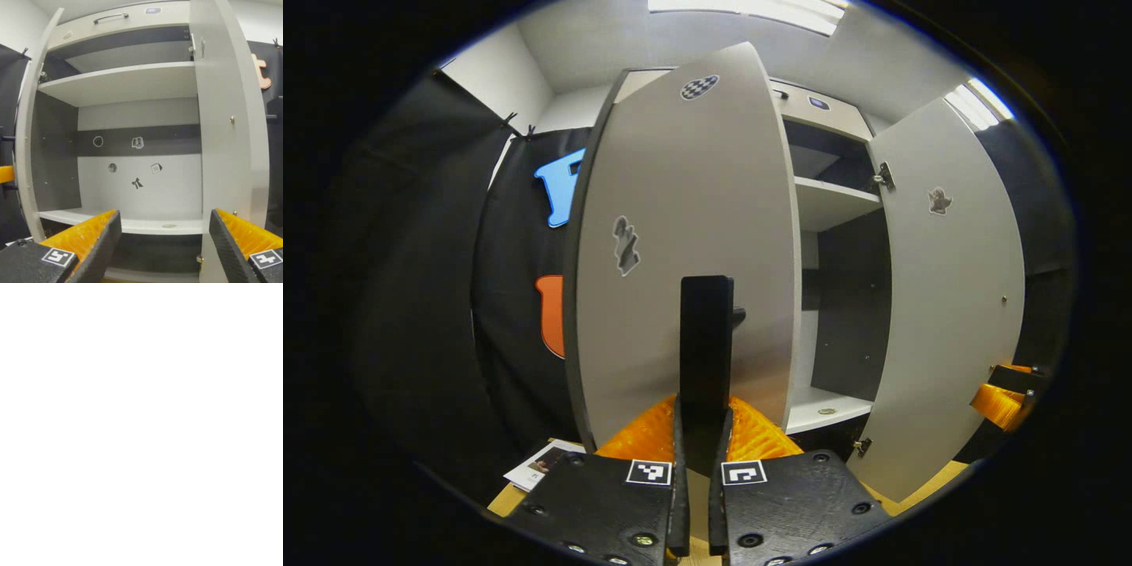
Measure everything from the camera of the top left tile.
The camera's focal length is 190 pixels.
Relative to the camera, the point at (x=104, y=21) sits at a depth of 450 mm.
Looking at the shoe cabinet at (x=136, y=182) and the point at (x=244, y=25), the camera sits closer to the shoe cabinet at (x=136, y=182).
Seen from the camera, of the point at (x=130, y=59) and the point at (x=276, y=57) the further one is the point at (x=276, y=57).
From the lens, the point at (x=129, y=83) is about 496 mm away.
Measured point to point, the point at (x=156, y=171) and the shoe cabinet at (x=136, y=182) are 96 mm apart.
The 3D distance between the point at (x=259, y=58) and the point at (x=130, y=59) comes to 829 mm.
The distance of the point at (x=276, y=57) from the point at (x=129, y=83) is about 1022 mm.
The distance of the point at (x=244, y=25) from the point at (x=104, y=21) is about 1050 mm.
